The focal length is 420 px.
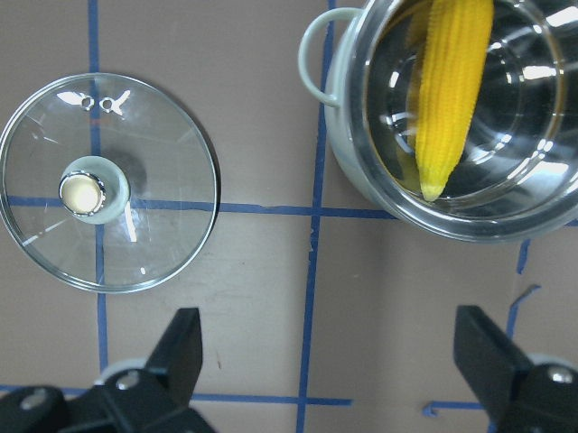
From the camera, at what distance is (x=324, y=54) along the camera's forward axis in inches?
17.06

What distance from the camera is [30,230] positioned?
0.468 metres

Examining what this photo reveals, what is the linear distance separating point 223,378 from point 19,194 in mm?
310

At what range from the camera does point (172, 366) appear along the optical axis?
11.2cm

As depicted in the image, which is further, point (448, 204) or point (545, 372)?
point (448, 204)

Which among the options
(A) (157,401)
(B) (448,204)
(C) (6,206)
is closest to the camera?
(A) (157,401)

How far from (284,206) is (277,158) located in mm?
53

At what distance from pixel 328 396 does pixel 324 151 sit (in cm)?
29.5

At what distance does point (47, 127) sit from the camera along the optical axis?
17.54 inches

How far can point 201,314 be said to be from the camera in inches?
19.28

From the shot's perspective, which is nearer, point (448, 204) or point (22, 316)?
point (448, 204)

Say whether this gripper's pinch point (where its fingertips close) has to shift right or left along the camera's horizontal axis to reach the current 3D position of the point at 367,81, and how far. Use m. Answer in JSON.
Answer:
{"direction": "right", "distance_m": 0.041}

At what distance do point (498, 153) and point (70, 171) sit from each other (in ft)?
1.341

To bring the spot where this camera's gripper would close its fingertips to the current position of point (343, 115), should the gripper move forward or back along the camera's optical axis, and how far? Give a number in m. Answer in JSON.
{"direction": "forward", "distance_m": 0.161}

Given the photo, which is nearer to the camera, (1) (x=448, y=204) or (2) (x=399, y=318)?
(1) (x=448, y=204)

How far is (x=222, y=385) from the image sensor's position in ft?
1.669

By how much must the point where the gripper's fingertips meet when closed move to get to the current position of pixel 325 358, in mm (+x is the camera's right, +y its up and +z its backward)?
(23, -132, -343)

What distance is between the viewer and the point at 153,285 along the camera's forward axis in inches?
18.61

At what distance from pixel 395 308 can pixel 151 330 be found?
285 mm

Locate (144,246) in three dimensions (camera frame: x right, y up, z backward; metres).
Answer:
(-0.170, -0.035, -0.473)

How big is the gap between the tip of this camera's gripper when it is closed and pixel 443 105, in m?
0.273

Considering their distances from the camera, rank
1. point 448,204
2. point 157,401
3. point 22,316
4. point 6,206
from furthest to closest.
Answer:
point 22,316
point 6,206
point 448,204
point 157,401

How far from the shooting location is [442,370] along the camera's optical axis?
50.6 centimetres

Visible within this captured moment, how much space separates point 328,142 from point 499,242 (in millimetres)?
198

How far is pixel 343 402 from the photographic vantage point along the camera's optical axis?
0.514 meters

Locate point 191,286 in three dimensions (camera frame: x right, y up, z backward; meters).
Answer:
(-0.119, -0.082, -0.483)

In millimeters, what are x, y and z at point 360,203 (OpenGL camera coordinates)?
(71, 13, -465)
